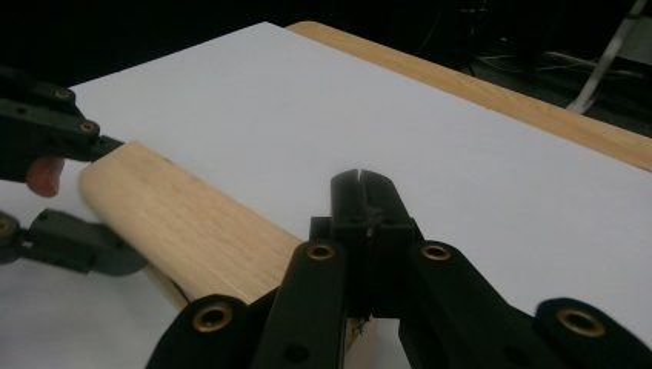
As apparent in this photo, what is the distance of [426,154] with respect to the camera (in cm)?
31.7

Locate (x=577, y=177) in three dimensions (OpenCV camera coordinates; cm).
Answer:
(22.1, -0.6, 29.1)

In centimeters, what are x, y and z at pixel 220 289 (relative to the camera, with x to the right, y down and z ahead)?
(-3.4, 3.4, 10.8)

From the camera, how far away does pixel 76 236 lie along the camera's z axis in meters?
0.122

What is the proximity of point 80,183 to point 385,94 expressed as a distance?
0.332m

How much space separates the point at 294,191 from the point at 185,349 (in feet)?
0.780

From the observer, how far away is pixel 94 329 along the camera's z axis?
204mm

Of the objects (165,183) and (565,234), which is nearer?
(165,183)

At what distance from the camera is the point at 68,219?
0.408ft

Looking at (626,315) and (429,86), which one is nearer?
(626,315)

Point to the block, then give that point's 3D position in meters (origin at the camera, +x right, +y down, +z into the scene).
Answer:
(185, 223), at (-0.052, 0.015, 0.123)

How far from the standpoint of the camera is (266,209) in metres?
0.271

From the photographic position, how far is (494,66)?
5.751ft

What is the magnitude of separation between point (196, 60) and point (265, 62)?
0.326ft

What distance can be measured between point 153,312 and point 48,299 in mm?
73

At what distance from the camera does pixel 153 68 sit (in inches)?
17.98

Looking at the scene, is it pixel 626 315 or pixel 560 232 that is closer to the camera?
pixel 626 315

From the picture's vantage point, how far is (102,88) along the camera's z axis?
419mm
